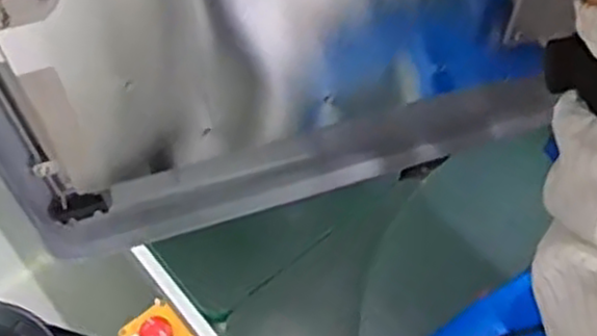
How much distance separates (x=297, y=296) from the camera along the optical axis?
962 millimetres

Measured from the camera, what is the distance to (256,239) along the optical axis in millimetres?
993

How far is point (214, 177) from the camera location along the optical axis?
0.49 m

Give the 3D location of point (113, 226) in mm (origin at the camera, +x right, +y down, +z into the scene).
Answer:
(-114, 36, 477)

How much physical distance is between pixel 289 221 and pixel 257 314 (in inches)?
5.03

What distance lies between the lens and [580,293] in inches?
10.28

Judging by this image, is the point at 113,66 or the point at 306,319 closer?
the point at 113,66

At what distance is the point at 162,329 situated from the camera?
0.94 m

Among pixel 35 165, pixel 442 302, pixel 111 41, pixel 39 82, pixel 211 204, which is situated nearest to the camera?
pixel 39 82

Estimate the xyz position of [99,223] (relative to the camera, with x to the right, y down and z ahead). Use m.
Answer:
(-0.122, 0.034, 0.474)

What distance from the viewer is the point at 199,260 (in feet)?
3.23

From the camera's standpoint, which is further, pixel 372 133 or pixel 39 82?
pixel 372 133

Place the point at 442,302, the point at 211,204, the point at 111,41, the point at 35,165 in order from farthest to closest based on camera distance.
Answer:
the point at 442,302
the point at 111,41
the point at 211,204
the point at 35,165

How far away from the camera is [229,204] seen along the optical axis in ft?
1.66

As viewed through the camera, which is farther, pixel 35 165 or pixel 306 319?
pixel 306 319

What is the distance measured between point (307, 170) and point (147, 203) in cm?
10.5

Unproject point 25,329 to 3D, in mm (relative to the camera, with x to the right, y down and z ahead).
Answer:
(-387, 229, 1094)

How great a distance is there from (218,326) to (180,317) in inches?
1.90

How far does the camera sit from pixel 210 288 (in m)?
0.97

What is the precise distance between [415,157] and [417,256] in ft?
1.49

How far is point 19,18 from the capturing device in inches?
12.34

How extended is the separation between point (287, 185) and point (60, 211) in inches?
5.67

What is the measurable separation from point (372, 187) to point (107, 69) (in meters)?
0.49
